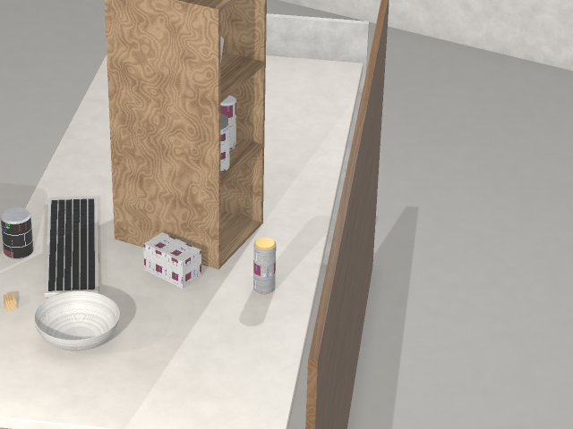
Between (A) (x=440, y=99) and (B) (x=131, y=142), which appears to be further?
(A) (x=440, y=99)

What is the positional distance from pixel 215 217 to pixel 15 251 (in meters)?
0.510

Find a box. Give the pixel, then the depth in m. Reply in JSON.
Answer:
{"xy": [172, 260], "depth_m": 3.782}

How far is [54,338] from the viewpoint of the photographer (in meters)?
3.514

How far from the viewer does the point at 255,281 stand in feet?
12.392

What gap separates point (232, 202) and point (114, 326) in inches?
24.82

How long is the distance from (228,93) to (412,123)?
2.550 m

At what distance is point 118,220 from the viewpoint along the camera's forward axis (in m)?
3.947

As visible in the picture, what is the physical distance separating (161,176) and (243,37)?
391mm

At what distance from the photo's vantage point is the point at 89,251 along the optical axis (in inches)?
153.60

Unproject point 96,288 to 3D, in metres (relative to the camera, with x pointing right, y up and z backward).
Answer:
(-0.457, -0.177, -3.772)

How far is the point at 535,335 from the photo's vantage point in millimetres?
4965

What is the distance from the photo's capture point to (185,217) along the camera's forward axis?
3843 millimetres

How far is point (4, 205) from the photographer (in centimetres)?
556.0

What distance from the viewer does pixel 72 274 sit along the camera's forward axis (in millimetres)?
3818

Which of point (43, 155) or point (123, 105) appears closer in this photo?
point (123, 105)

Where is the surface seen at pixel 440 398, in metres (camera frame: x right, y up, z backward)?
(0.460, -0.549, -4.686)

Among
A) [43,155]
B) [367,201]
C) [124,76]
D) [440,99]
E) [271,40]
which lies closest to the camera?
[124,76]
